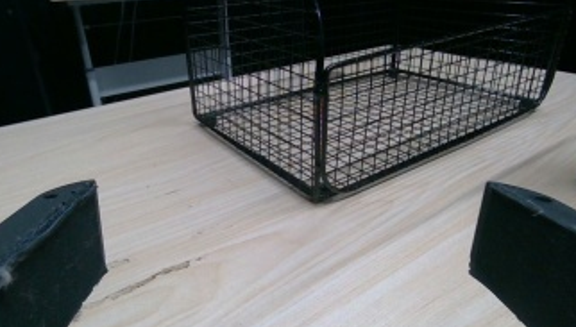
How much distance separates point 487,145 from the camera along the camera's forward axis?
37.3 cm

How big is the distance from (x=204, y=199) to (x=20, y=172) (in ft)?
0.592

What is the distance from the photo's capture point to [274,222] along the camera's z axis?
268 mm

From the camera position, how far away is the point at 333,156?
0.339 m

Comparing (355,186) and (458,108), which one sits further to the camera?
(458,108)

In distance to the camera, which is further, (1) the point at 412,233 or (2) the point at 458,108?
(2) the point at 458,108

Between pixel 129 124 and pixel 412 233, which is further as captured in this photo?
pixel 129 124

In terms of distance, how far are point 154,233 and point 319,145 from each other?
12.6 cm

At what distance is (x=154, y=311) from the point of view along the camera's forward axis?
198 millimetres

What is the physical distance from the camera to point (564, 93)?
502 millimetres

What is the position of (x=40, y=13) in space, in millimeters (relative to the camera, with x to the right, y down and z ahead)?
(-1136, -690, 1681)

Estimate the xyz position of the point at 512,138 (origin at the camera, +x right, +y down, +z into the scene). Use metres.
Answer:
(0.212, -0.024, 0.389)

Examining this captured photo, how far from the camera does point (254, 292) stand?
0.211 m

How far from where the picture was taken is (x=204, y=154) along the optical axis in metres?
0.362

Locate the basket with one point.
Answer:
(372, 88)

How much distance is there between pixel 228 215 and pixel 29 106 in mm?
1411

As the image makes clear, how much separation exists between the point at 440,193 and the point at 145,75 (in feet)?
5.896

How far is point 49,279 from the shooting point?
0.063 meters
